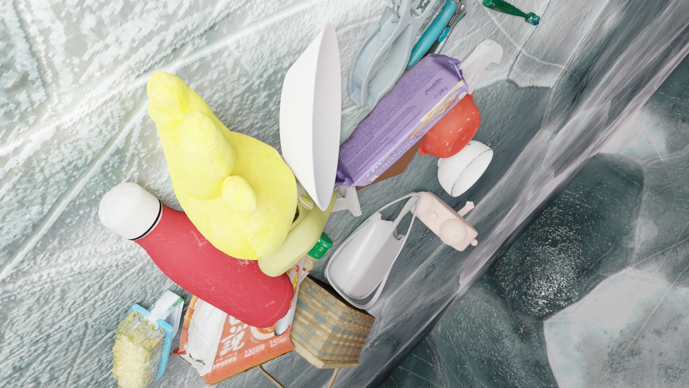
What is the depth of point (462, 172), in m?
0.899
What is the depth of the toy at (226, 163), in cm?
40.2
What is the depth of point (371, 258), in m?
0.837
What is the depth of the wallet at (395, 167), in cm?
76.5
